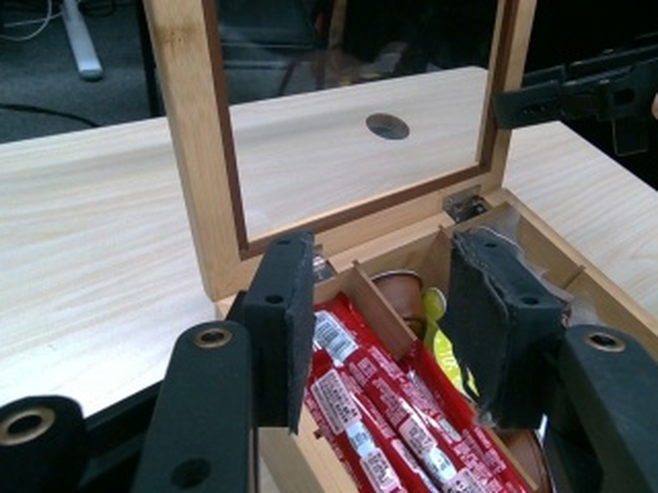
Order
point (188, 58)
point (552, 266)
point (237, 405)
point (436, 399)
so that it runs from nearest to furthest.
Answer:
point (237, 405), point (188, 58), point (436, 399), point (552, 266)

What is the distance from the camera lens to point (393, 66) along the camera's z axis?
0.23 meters

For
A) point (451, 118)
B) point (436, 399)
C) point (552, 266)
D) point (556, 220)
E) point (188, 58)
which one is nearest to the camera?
point (188, 58)

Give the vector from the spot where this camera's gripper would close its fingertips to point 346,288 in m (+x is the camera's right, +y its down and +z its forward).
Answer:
(-0.004, 0.017, 0.145)

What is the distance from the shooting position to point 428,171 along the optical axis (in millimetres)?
285

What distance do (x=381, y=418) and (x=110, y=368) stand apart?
0.533ft

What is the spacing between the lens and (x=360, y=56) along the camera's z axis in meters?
0.22

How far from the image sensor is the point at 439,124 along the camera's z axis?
0.27 m

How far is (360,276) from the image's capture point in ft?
0.82

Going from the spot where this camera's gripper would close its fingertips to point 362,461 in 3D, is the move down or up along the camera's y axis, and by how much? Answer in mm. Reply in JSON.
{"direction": "down", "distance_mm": 82}

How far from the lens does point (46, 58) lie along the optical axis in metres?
1.52

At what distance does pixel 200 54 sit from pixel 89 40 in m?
1.71

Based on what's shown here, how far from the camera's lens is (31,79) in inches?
56.47

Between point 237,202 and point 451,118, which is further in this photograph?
point 451,118

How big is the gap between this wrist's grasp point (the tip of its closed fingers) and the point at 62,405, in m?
0.07

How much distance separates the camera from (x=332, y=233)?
0.25 meters

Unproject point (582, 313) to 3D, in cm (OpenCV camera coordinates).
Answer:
(16.1, 4.2, 27.5)

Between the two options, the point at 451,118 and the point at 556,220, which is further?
the point at 556,220

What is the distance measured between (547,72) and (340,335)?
0.22 meters

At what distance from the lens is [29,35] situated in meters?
1.58

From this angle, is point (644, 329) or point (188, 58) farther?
point (644, 329)

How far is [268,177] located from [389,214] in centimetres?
8.7

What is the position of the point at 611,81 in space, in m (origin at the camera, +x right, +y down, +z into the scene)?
(0.143, -0.084, 0.219)

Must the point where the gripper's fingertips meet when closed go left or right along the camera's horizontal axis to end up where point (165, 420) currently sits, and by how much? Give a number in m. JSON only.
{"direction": "left", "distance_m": 0.034}

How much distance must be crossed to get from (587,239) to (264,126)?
1.184ft

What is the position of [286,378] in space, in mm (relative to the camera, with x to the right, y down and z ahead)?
(-7, 23, 78)

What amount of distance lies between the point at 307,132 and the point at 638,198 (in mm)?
450
